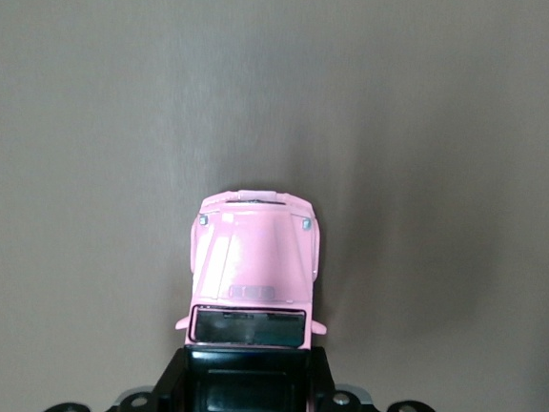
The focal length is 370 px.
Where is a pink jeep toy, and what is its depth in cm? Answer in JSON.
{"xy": [254, 236], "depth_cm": 13.6}
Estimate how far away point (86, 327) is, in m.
0.176
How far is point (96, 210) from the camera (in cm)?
16.8
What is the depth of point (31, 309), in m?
0.176
